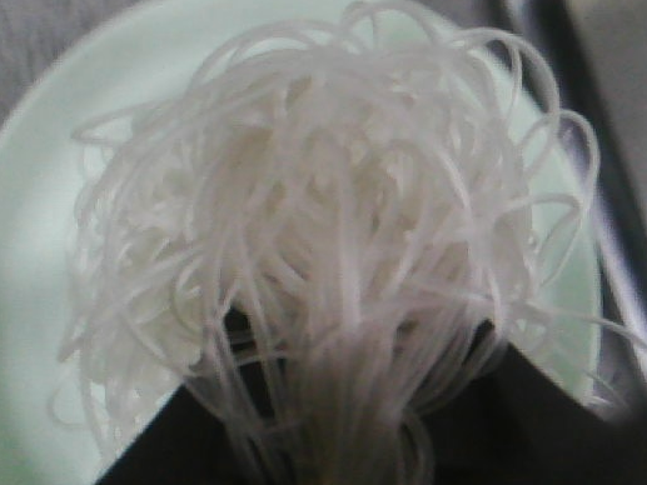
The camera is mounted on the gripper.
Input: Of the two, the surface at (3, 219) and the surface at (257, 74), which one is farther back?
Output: surface at (3, 219)
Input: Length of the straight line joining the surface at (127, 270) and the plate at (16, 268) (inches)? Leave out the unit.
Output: 1.5
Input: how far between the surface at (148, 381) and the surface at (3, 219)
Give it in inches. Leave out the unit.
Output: 2.4
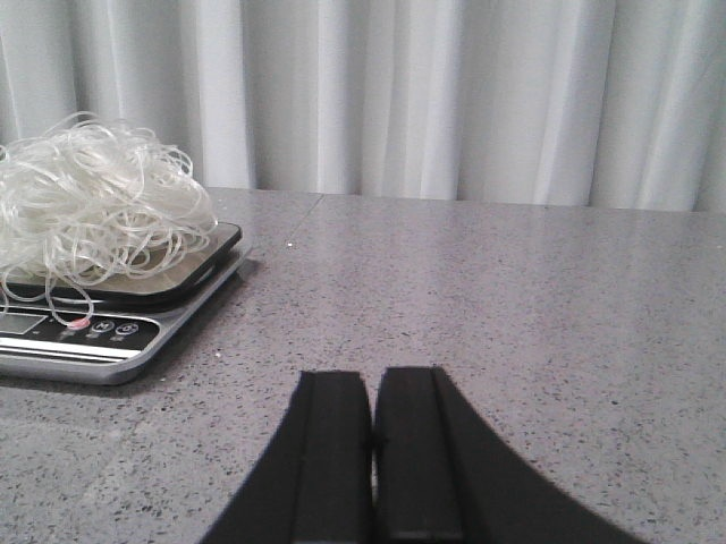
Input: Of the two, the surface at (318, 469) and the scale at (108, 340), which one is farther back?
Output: scale at (108, 340)
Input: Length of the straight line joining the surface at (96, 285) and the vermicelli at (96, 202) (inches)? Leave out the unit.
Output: 2.0
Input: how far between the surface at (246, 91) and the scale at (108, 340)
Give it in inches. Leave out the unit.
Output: 18.3
